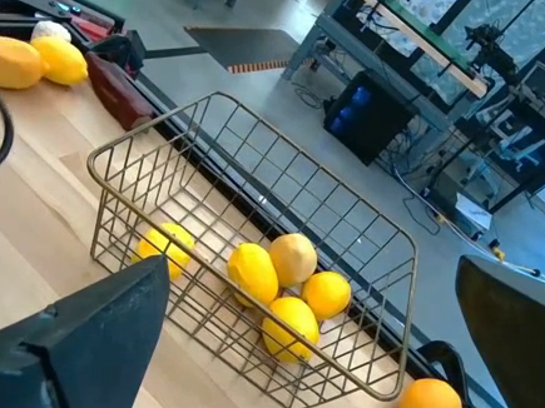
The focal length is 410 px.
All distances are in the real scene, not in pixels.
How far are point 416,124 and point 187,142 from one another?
10.263 feet

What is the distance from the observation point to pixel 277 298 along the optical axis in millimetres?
456

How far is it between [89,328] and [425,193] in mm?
3141

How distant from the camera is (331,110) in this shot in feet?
9.752

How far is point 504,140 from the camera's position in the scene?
135.36 inches

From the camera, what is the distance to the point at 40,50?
0.466m

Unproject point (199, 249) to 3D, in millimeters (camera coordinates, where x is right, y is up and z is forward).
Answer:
(-80, -50, 451)

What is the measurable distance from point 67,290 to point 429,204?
2931 mm

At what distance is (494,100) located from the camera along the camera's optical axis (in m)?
3.191

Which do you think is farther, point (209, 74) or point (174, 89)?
point (209, 74)

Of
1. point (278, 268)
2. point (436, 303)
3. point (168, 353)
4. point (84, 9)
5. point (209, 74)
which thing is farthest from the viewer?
point (209, 74)

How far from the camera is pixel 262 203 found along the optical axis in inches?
21.17

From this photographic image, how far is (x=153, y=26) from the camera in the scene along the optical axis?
269.0 centimetres

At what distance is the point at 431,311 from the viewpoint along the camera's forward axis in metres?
2.158

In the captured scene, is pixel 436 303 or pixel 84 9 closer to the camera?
pixel 84 9

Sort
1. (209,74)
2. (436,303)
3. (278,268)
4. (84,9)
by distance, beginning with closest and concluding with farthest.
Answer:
(278,268) → (84,9) → (436,303) → (209,74)

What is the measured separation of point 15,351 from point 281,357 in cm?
35.8

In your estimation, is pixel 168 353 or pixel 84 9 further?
pixel 84 9

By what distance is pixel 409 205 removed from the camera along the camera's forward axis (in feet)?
9.399

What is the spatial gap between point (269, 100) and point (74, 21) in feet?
7.516

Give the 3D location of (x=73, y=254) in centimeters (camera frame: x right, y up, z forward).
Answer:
(-17.8, -4.5, 36.6)

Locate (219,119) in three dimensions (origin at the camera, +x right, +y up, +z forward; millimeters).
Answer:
(-296, 477, 2315)

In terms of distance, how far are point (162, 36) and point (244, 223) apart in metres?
2.514
